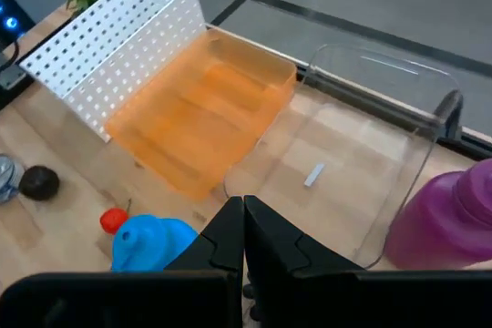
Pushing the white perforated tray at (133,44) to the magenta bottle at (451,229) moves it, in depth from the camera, closer
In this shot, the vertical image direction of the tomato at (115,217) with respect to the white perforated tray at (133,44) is down.
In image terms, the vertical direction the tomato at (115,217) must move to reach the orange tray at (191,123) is up.
